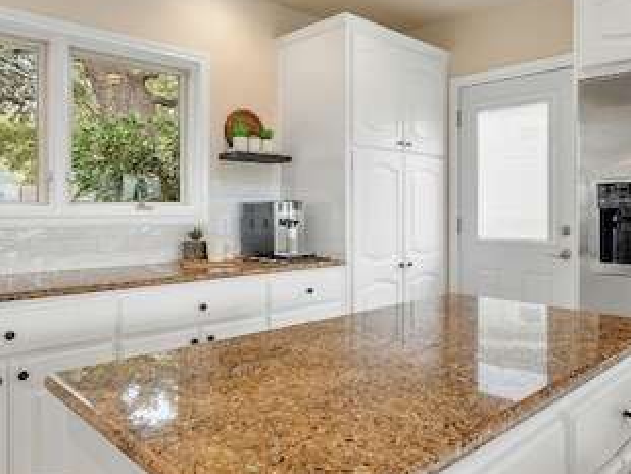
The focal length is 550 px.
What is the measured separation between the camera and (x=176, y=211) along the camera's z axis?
3.10 metres

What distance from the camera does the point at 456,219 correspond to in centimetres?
364

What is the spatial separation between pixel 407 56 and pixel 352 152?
0.78 meters

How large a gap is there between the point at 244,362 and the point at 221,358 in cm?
6

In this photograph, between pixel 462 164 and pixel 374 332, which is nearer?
pixel 374 332

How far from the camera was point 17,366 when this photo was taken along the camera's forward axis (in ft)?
6.82

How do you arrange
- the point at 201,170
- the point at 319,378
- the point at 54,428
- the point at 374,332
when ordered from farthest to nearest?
the point at 201,170 → the point at 54,428 → the point at 374,332 → the point at 319,378

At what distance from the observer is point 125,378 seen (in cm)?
107

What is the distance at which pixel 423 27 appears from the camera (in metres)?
3.82

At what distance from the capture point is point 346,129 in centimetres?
304

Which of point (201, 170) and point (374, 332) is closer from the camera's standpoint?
point (374, 332)

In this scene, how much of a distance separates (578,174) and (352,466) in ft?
6.99

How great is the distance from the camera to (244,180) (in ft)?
11.0

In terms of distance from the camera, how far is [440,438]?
0.75 metres

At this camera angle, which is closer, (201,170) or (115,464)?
(115,464)

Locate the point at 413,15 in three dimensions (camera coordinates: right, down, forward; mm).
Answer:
(670, -1495, 3622)

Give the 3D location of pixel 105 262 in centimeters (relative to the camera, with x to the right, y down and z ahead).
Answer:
(-103, 12, 285)

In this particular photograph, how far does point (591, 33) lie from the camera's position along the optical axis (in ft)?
7.79

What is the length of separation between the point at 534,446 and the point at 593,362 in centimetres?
25

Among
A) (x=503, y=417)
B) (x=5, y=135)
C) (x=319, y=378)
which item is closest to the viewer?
(x=503, y=417)

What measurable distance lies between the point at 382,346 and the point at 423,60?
8.73 ft

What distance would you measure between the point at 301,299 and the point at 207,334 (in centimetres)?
56

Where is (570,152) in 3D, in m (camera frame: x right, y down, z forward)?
(1.48, -0.49, 3.07)
